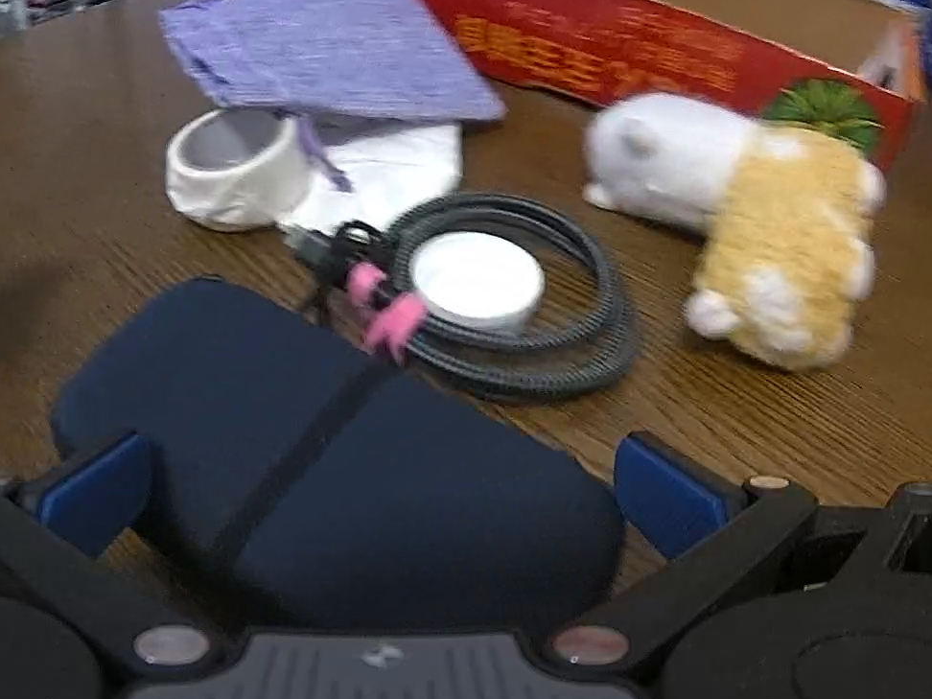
Q1. With x set to the dark blue pouch at (307, 440)'s center column, would img[:, x:] contain the white puck at (479, 287)'s center? Return JSON.
A1. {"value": "yes"}

Q2. If you tore the picture into two strips with a vertical tear separating the dark blue pouch at (307, 440) from the white puck at (479, 287), which strip would the white puck at (479, 287) be on, the right or left strip? Return JSON.
A2. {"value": "right"}

Q3. If an object sitting exactly at the photo's centre swapped places with the purple cloth at (326, 52), which way would that object move, right or left? Return JSON.
A3. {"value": "left"}

Q4. Which way should the camera pan to bring the white cup at (240, 172) to the centre of the view, left or right? Return JSON.
A4. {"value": "left"}

Q5. Would the white puck at (479, 287) need a longer hook than the dark blue pouch at (307, 440) to pull it in to the camera? Return JSON.
A5. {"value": "yes"}

